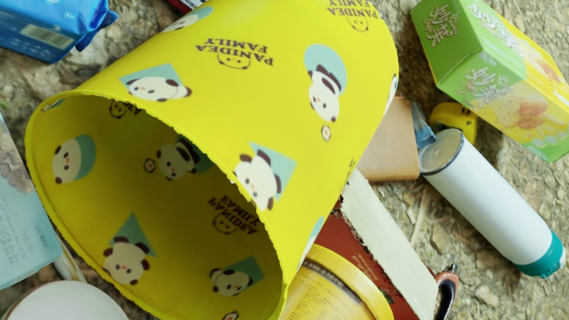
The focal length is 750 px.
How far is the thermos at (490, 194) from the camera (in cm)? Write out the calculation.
Opposite edges: (418, 131), (552, 273)
Physical size across the line of sight: about 23.2 cm
Size in the image = sqrt((552 - 418)^2 + (273 - 131)^2) = 195 px
Distance from the camera = focal length * physical size / size in the image = 750 * 23.2 / 195 = 89.2 cm
